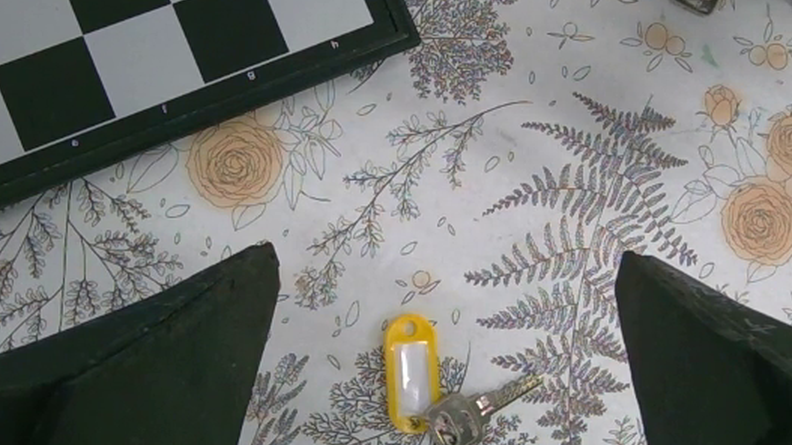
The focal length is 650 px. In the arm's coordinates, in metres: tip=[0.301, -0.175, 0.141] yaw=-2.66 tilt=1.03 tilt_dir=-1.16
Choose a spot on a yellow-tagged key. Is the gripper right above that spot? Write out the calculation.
Yellow-tagged key: at (411, 358)
Going straight down, the gripper lands at: (413, 278)
Offset right in the picture ~ -0.001 m
Offset up in the picture ~ -0.033 m
Picture right, in the arm's axes = (cos(yaw), sin(yaw)) = (cos(-2.66), sin(-2.66)) = (-0.886, -0.463)
Picture up, in the arm's axes = (-sin(yaw), cos(yaw)) = (0.463, -0.886)
Move = offset right * picture right + offset up * picture up = -0.001 * (-0.886, -0.463) + (-0.033) * (0.463, -0.886) = (-0.014, 0.030) m
Goal = tip + move = (0.301, -0.175) + (-0.014, 0.030) = (0.287, -0.145) m
Distance to move = sqrt((-0.014)**2 + 0.030**2) = 0.033 m
Lined up (within 0.02 m)? 0.033 >= 0.02, so no
